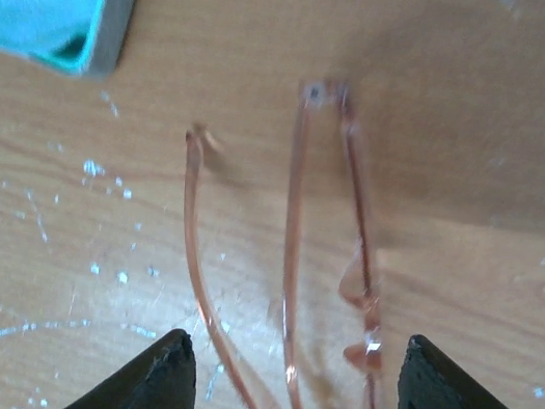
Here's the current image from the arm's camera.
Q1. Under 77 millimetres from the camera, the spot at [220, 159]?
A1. No

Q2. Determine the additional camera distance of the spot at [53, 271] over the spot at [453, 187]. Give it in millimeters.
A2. 41 millimetres

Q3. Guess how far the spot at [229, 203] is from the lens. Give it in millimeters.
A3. 148 millimetres

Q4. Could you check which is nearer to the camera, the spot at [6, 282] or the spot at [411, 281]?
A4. The spot at [411, 281]

